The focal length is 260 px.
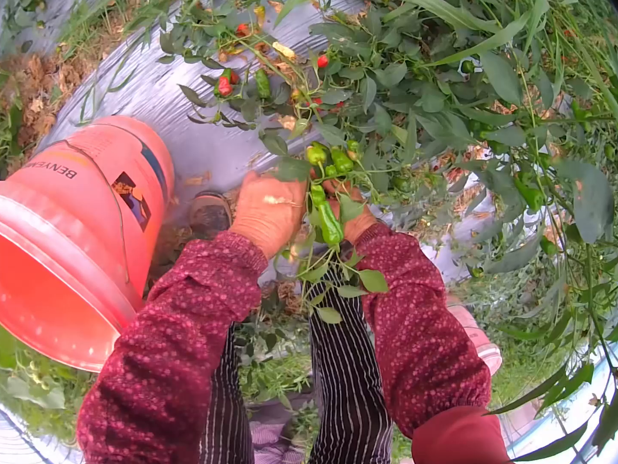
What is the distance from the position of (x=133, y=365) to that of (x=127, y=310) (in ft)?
0.28

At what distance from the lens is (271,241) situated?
0.28 meters

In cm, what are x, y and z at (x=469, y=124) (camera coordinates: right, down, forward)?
(27.1, -17.8, 35.5)

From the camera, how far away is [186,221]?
568mm

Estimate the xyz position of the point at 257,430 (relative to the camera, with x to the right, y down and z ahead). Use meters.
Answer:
(-0.243, 1.037, 1.076)

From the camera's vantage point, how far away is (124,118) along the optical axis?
368mm

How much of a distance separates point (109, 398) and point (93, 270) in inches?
4.63

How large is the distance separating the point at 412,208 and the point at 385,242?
34.8 centimetres

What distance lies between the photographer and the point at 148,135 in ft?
1.28

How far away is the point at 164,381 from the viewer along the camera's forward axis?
15.7 centimetres

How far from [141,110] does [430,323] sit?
564 mm

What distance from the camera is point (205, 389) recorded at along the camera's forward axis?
185 mm

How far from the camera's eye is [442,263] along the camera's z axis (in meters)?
0.75

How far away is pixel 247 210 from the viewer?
11.17 inches

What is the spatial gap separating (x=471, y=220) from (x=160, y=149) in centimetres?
81.5

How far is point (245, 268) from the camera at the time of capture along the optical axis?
24.0cm

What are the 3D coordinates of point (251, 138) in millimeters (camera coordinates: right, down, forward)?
(-108, -179, 472)
